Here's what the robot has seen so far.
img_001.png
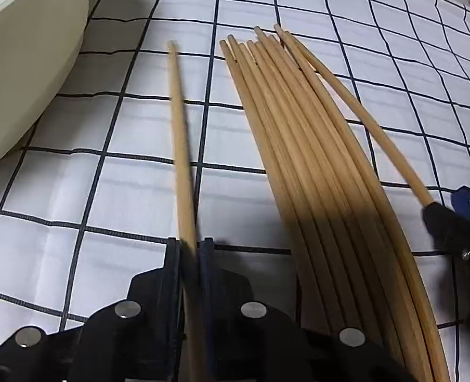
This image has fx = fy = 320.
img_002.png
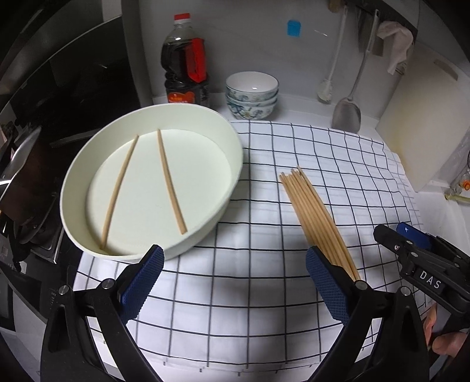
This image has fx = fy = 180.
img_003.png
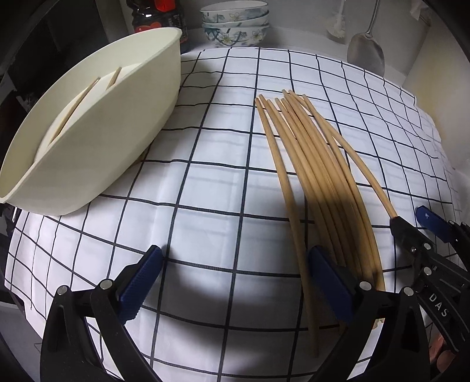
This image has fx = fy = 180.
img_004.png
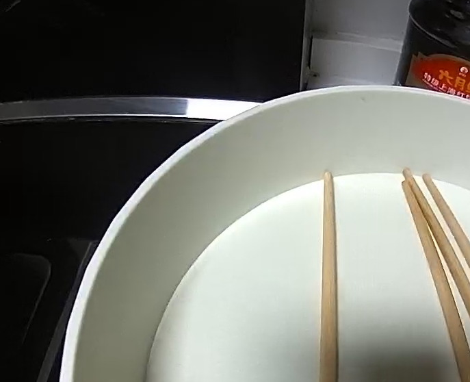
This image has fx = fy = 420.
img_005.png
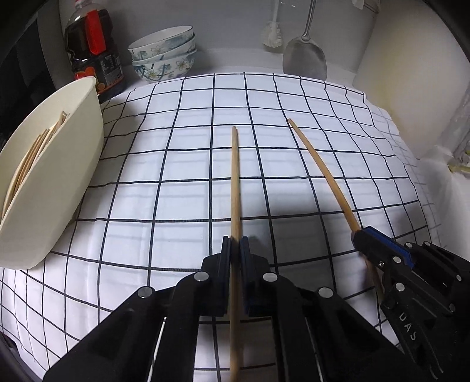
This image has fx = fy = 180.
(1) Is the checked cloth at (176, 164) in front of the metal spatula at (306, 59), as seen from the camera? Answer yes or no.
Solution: Yes.
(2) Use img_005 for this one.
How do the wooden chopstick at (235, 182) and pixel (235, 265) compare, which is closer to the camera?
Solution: pixel (235, 265)
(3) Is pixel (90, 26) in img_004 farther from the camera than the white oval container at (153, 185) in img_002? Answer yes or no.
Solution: Yes.
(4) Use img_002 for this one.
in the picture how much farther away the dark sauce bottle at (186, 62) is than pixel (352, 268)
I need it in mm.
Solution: 52
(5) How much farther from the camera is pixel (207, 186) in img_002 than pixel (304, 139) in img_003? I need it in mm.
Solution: 112
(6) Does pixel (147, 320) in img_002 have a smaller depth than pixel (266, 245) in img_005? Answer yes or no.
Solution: No.
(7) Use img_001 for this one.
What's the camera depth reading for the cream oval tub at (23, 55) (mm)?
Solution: 99
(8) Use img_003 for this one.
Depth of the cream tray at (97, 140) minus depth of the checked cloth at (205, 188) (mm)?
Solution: -50
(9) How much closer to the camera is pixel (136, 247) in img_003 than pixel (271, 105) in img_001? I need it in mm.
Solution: 54
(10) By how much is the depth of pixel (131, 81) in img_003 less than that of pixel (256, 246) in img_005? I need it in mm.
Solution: 51
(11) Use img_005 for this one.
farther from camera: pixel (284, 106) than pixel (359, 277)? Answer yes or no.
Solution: Yes.
